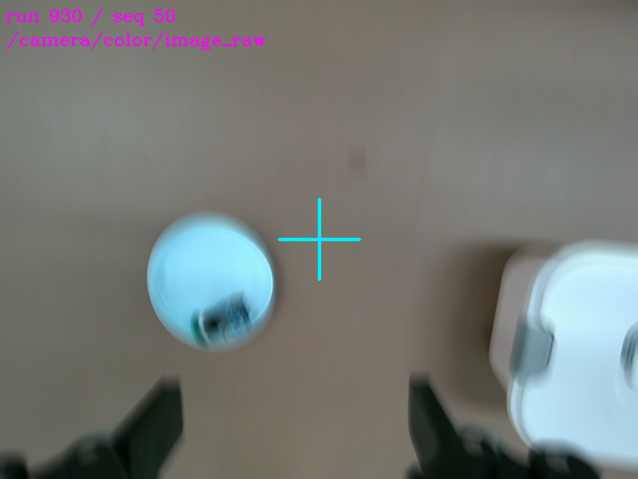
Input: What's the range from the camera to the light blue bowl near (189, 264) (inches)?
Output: Approx. 22.6 in
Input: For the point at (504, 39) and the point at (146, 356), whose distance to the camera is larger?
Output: The point at (146, 356)
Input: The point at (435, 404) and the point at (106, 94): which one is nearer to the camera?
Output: The point at (435, 404)
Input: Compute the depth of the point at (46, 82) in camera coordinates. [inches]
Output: Approx. 21.6 in
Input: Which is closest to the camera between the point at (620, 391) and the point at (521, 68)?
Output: The point at (620, 391)
